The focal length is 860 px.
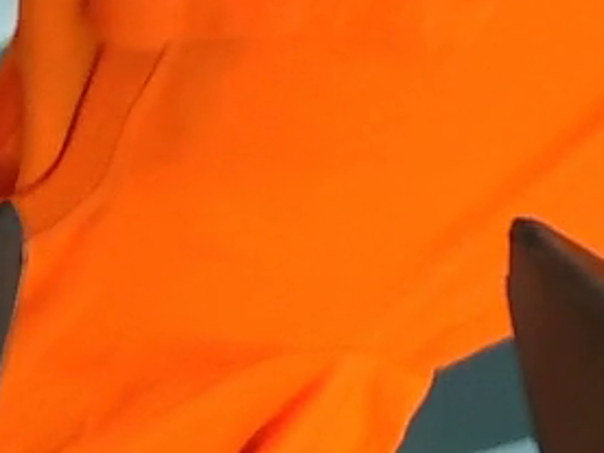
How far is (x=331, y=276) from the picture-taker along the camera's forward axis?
1.151ft

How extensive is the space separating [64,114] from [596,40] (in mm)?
216

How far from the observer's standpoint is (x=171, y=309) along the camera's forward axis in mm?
316

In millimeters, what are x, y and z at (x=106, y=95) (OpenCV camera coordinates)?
(-55, -37, 238)

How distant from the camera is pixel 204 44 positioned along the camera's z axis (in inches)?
9.70

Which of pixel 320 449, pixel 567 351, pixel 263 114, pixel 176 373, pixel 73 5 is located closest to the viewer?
pixel 567 351

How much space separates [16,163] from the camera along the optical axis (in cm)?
23.4

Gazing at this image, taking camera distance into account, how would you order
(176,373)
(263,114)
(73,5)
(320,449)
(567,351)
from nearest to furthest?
(567,351)
(73,5)
(263,114)
(176,373)
(320,449)

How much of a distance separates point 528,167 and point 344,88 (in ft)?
0.397

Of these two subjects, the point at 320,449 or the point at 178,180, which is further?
the point at 320,449

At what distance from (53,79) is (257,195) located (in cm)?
9.9

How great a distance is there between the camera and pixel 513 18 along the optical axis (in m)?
0.306

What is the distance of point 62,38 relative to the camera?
0.211m

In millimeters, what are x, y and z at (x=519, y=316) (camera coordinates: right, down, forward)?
(36, 15, 145)

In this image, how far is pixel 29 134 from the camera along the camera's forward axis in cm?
22.4

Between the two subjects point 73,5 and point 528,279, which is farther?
point 73,5

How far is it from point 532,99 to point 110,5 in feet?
0.624

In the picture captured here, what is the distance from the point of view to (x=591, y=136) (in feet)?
1.241

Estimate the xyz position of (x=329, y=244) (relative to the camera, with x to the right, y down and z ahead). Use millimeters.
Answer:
(11, 6, 336)

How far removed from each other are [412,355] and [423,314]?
0.086 feet

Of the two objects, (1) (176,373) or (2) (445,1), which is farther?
(1) (176,373)

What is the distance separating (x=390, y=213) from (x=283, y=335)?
6.8cm

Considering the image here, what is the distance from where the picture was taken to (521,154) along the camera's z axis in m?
0.361
